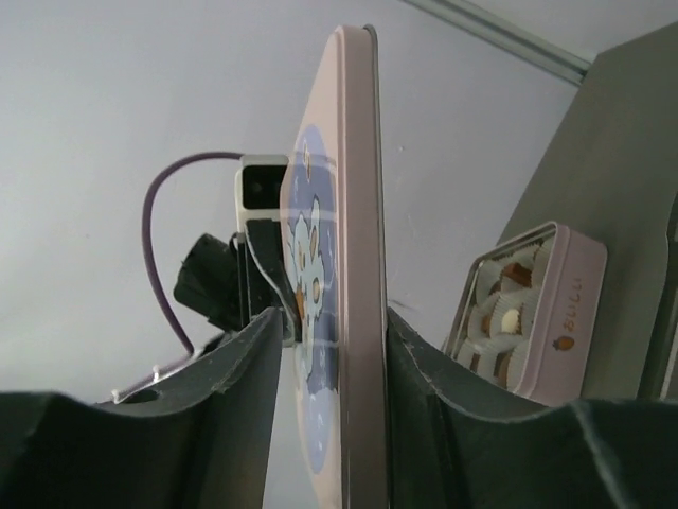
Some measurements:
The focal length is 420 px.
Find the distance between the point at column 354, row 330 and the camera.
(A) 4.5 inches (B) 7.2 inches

A

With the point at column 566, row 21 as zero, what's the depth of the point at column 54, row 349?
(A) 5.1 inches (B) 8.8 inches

B

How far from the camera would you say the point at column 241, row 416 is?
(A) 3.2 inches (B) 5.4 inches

A

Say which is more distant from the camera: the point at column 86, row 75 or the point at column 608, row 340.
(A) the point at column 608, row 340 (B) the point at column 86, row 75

B

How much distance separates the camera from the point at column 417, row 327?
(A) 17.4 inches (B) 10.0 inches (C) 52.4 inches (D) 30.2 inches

D

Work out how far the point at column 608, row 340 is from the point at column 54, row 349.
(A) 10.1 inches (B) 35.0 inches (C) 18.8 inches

B

